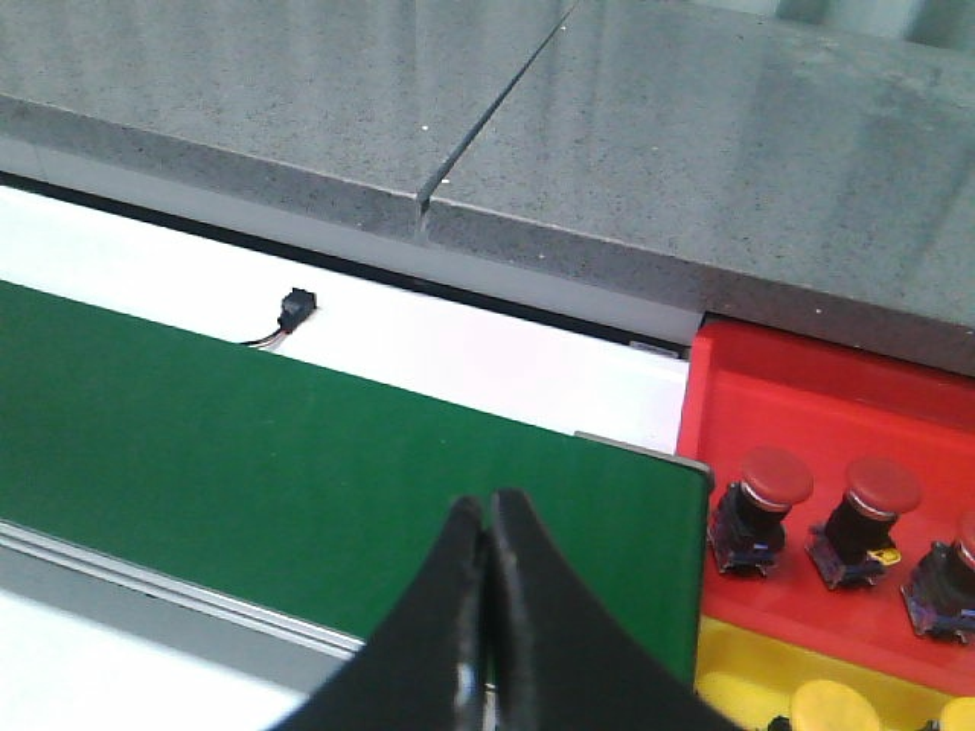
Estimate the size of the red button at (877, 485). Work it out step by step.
True span ≈ 3.6 cm
Edge pixels: (849, 485), (919, 485)
Span in pixels = 919 − 849 = 70 px
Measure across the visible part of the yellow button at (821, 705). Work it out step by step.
True span ≈ 3.3 cm
Edge pixels: (791, 705), (870, 705)
Span in pixels = 870 − 791 = 79 px
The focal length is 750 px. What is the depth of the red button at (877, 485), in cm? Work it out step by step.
Distance from the camera = focal length × true span ÷ span in pixels = 750 × 3.6 ÷ 70 = 38.6 cm
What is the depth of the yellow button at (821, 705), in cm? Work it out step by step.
Distance from the camera = focal length × true span ÷ span in pixels = 750 × 3.3 ÷ 79 = 31.3 cm
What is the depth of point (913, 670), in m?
0.372
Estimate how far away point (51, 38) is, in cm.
71.2
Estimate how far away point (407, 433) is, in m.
0.413
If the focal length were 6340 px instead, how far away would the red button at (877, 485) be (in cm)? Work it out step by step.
Distance from the camera = focal length × true span ÷ span in pixels = 6340 × 3.6 ÷ 70 = 326.1 cm
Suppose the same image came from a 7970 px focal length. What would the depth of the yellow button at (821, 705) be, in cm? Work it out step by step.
Distance from the camera = focal length × true span ÷ span in pixels = 7970 × 3.3 ÷ 79 = 332.9 cm
